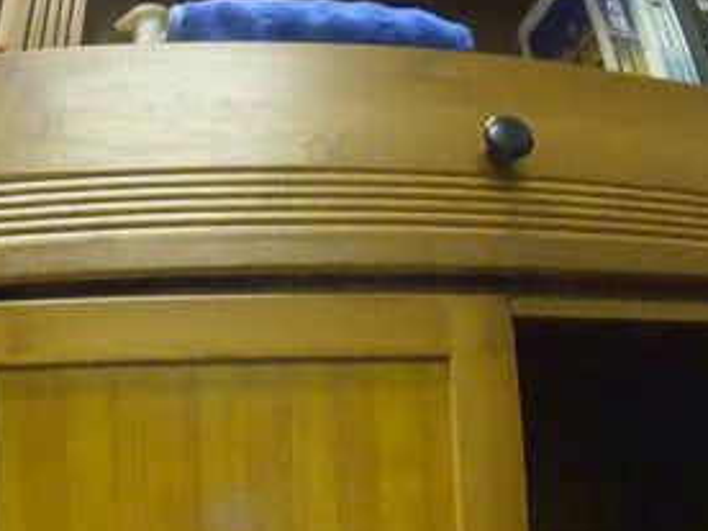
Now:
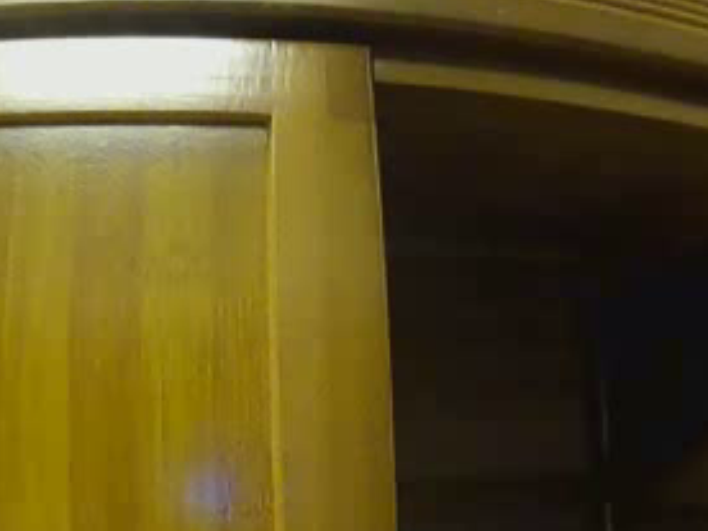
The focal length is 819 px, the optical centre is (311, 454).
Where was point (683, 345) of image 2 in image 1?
out of view
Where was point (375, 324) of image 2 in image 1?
[521, 492]
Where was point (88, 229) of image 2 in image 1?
[345, 438]
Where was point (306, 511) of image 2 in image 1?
out of view
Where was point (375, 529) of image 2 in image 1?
out of view
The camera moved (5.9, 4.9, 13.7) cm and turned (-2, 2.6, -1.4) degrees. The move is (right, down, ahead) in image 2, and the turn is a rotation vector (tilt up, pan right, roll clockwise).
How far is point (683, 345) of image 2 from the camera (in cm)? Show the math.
In image 1: out of view, so can't triangulate
Depth ≈ 49.2 cm
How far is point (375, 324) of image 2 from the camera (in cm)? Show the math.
In image 1: (521, 492)
Lens distortion: too large to triangulate
Depth ≈ 22.0 cm
